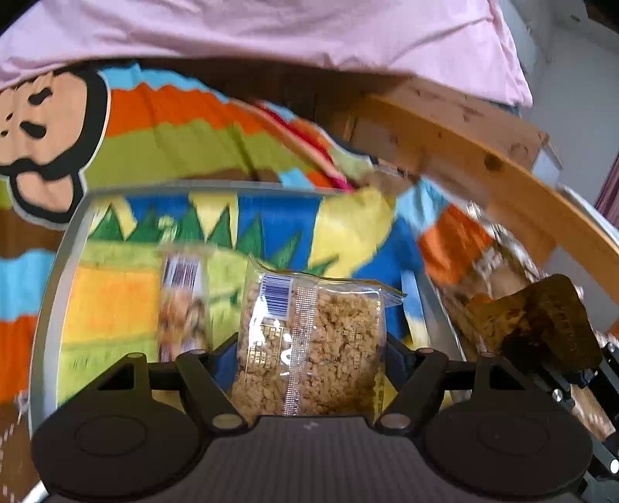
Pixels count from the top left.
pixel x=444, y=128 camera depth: 37.7 cm
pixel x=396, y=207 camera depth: 34.8 cm
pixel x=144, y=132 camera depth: 28.1 cm
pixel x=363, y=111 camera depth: 50.7 cm
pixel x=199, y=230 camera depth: 28.5 cm
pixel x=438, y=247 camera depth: 31.7 cm
